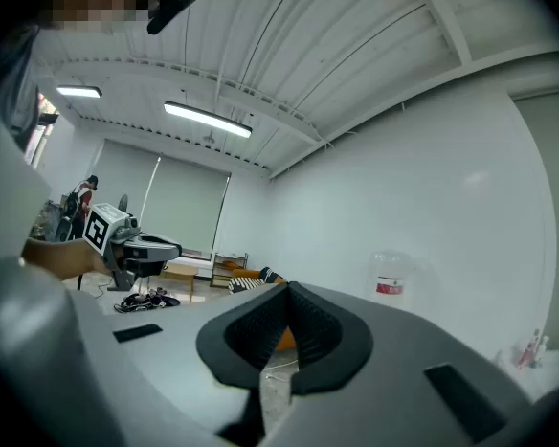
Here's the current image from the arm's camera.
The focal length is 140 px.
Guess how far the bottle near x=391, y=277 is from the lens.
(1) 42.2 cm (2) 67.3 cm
2
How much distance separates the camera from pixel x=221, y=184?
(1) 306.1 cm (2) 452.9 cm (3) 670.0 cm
1
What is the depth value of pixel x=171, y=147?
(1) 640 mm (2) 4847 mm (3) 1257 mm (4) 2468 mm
4
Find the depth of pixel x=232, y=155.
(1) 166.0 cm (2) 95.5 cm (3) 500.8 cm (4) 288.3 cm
4
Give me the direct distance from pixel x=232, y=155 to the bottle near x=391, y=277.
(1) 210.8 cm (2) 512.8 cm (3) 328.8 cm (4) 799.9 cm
3
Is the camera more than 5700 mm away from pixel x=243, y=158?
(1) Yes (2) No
2
